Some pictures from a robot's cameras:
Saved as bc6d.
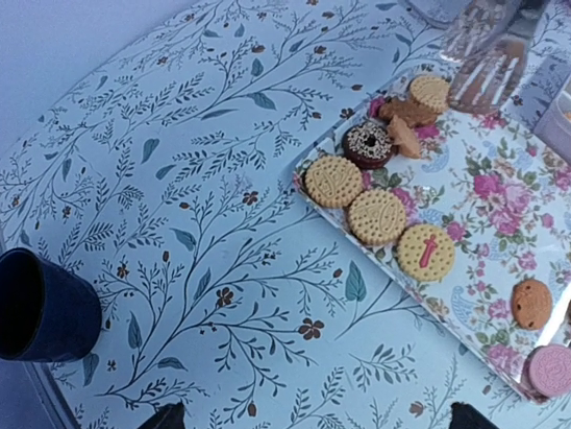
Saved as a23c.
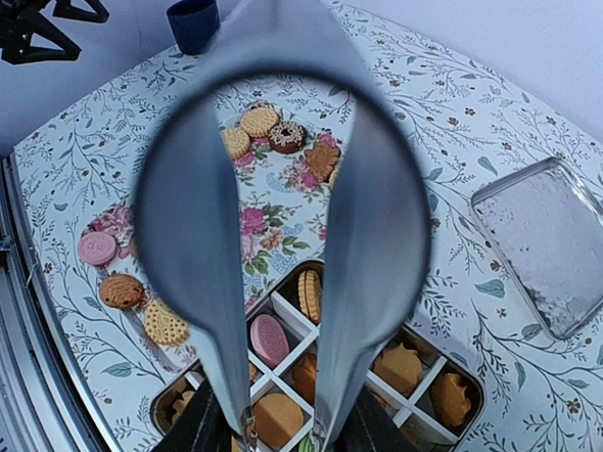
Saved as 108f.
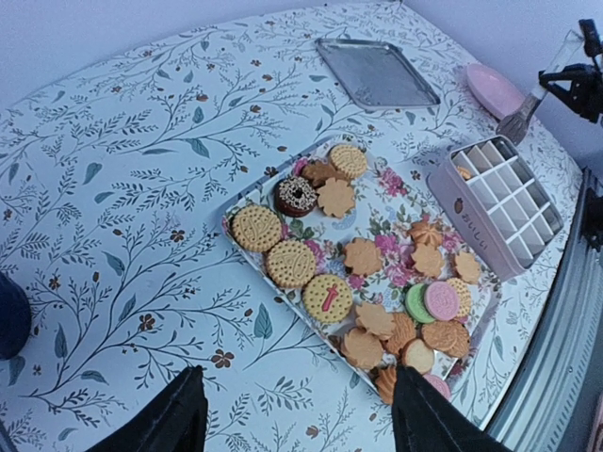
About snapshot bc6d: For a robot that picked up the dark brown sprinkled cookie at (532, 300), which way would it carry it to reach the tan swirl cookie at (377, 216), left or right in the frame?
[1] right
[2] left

2

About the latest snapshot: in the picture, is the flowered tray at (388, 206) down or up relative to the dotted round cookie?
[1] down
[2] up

2

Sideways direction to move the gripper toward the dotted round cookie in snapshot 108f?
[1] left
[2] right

2

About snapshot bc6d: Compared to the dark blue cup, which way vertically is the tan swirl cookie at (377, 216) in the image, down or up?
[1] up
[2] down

1

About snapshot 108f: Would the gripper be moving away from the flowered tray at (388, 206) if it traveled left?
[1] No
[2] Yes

2

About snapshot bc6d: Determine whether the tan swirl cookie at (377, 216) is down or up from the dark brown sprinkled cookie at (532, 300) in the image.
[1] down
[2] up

2

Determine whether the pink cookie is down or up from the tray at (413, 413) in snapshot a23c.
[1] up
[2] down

1

